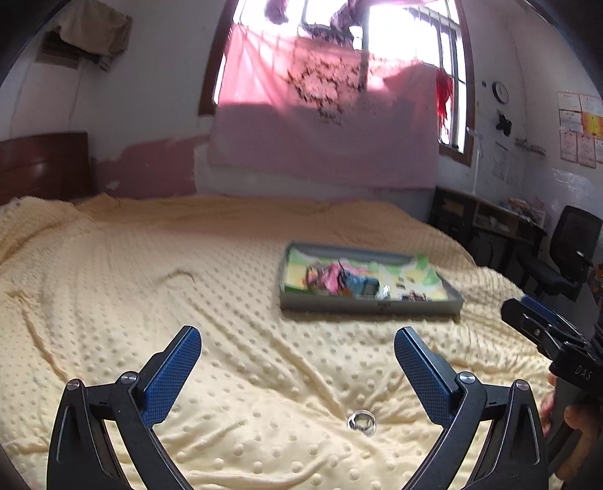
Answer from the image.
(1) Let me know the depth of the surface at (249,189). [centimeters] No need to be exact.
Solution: 122 centimeters
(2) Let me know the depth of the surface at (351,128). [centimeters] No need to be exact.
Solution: 110 centimeters
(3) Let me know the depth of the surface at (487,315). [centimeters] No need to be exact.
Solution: 36 centimeters
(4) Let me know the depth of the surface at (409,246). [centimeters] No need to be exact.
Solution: 74 centimeters
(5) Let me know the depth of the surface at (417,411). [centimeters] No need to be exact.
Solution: 18 centimeters
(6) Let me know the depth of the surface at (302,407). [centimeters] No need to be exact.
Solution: 21 centimeters
